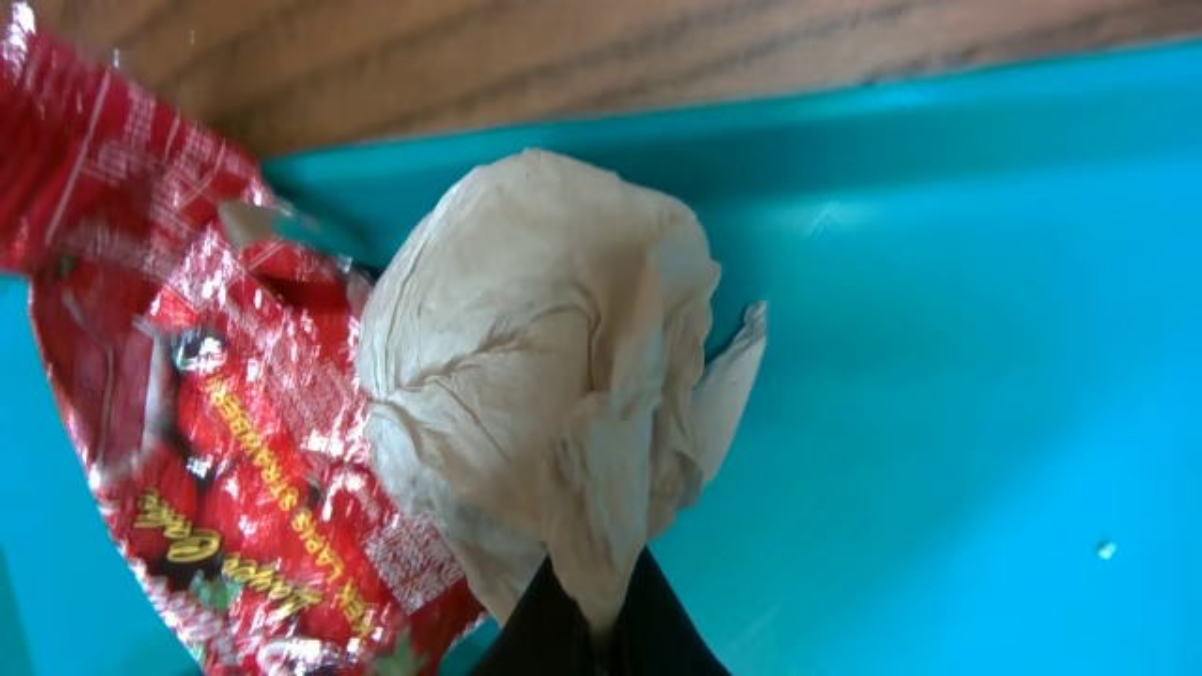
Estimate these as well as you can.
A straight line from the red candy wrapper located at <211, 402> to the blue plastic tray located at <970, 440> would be 14.8 cm long.
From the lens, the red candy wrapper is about 11.7 cm away.
